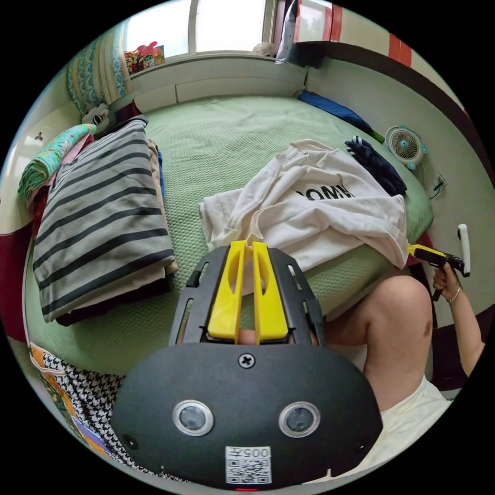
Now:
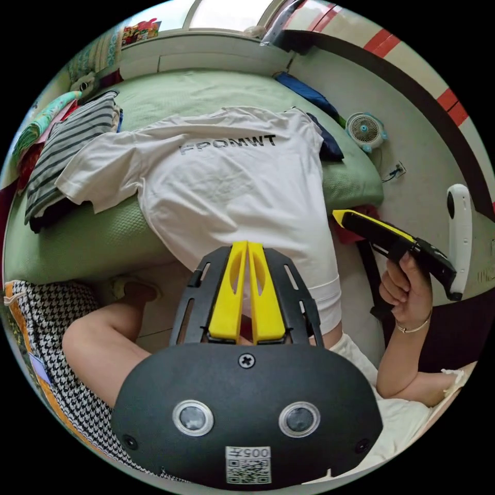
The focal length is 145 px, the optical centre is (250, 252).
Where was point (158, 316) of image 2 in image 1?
hidden
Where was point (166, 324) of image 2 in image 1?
hidden
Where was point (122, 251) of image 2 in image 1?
hidden
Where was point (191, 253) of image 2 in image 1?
hidden
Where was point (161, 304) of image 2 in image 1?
hidden
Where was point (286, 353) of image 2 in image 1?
on the gripper
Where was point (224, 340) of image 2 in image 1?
on the gripper
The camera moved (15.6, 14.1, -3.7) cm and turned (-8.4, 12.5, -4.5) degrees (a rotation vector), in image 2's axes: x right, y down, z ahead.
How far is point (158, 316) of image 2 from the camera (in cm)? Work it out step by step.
Match in image 1: hidden, so can't triangulate
Depth by eye ≈ 57.6 cm
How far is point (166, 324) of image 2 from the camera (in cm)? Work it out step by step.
Match in image 1: hidden, so can't triangulate
Depth by eye ≈ 58.0 cm
